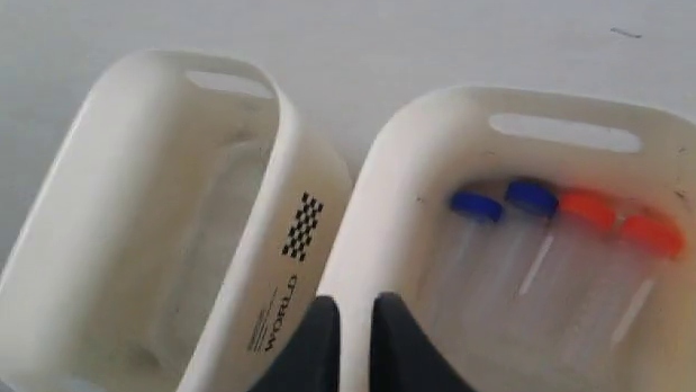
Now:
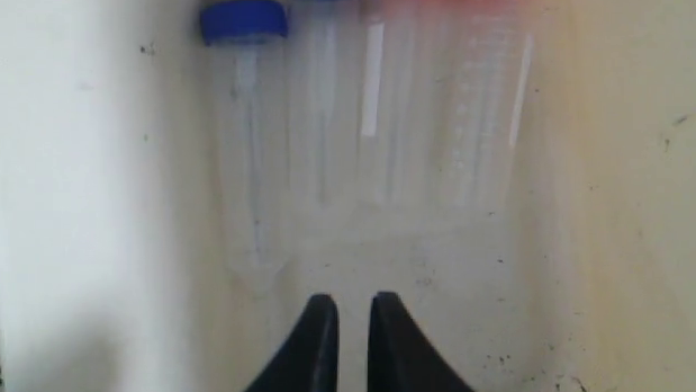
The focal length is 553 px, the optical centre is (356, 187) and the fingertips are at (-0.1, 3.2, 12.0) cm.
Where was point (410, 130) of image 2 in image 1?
[548, 302]
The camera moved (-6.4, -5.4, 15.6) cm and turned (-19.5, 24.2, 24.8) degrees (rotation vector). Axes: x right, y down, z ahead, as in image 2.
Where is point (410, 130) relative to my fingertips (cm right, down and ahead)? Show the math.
Same point in image 1: (548, 302)
Lens distortion: small
Corrected for the turn = (548, 302) rotated by (19.5, -24.2, -24.8) degrees = (301, 76)
Shift in x = 301 - 410 = -109 px
Pixels from centre = 301 - 356 = -55 px
Depth = (focal length * move right - pixels from centre * move ahead) / shift = (553 * (-6.4) - (-55) * 15.6) / (-109) = (-3539.2 - (-858)) / (-109) = -2681.2 / (-109) = 24.6 cm
Right of the camera = (x - centre x) * depth / focal length = (410 - 356) * 24.6 / 553 = 2.4 cm
Down from the camera = (y - centre y) * depth / focal length = (130 - 187) * 24.6 / 553 = -2.5 cm
Offset = (right, down, depth) - fingertips = (2.4, -2.5, 24.6) - (-0.1, 3.2, 12.0) = (2.5, -5.7, 12.6) cm
Between the fingers? no
